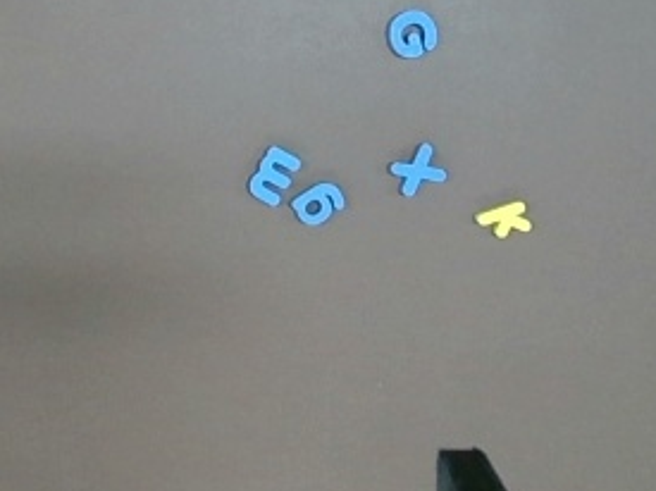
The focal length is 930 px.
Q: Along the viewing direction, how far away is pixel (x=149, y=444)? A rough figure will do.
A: 66 cm
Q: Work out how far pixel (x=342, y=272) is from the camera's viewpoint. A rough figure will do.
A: 65 cm
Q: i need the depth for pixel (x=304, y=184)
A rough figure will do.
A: 63 cm
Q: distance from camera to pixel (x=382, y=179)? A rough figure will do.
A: 64 cm
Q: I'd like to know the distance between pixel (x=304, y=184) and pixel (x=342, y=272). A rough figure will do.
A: 7 cm
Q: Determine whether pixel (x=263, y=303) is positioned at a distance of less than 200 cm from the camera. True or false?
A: True
